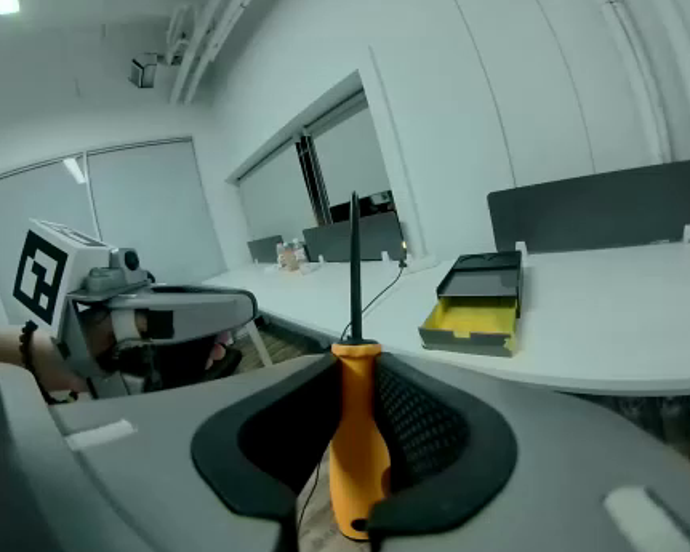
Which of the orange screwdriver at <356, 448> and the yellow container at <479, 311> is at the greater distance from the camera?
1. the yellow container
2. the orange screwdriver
1
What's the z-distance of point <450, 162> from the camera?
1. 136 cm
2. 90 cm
2
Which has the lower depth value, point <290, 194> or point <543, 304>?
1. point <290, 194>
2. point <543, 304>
2
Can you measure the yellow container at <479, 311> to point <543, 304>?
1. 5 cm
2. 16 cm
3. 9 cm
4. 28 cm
2
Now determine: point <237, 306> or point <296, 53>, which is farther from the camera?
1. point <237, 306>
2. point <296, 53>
2
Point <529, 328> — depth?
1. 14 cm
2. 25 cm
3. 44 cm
3
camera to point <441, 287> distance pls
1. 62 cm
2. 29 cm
1
